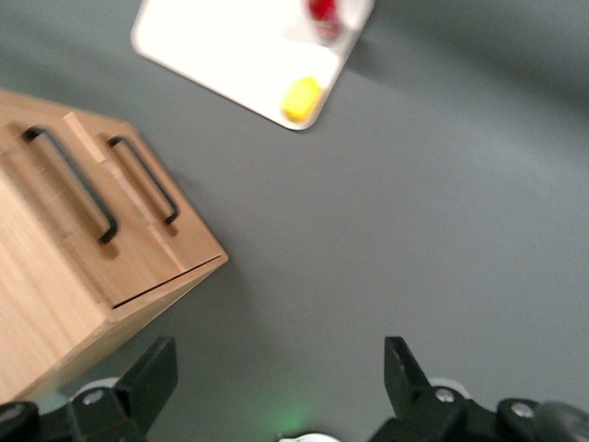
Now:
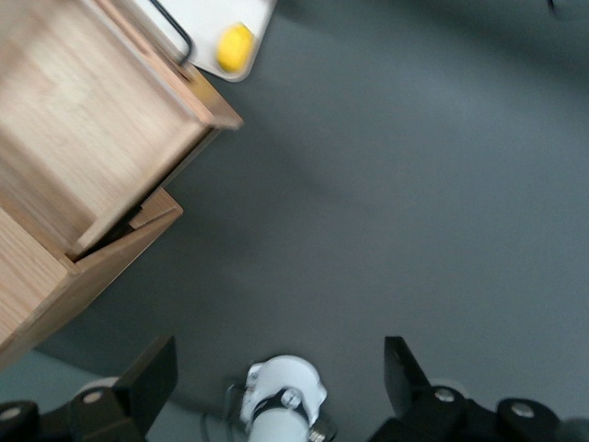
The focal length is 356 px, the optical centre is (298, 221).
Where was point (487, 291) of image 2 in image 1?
[569, 388]
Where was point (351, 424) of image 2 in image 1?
out of view
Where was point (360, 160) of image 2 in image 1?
[424, 222]
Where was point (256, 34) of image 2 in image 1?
[325, 85]
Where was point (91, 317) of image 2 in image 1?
[117, 360]
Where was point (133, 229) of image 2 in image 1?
[177, 275]
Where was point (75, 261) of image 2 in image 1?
[114, 307]
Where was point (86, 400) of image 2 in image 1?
on the gripper
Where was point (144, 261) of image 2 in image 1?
[180, 307]
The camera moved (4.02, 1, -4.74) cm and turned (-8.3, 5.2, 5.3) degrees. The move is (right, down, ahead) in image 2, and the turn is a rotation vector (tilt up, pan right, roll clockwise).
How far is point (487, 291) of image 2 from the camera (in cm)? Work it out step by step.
Same point in image 1: (569, 388)
Lens distortion: small
Corrected for the turn = (569, 388) rotated by (8.3, -5.2, -5.3) degrees = (520, 300)
Disparity in x = 520 - 487 = 33 px
Pixels from centre = 520 - 298 = 222 px
Depth = (focal length · move right - pixels from centre · move ahead) / disparity = (356 · 4.02 - 222 · (-4.74)) / 33 = (1431.12 - (-1052.28)) / 33 = 2483.4 / 33 = 75.3 cm
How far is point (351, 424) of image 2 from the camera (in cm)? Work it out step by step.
Same point in image 1: out of view, so can't triangulate
Depth by eye ≈ 85.6 cm
